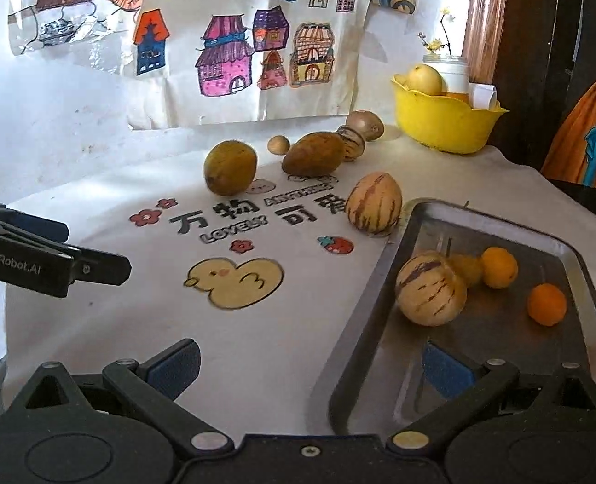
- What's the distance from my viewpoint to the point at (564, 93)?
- 63.1 cm
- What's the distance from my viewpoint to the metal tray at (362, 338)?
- 19.2 cm
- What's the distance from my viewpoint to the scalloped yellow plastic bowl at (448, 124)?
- 47.5 cm
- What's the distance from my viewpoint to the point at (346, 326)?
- 19.7 cm
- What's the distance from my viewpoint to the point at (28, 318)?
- 19.0 cm
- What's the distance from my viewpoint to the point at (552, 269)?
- 27.2 cm
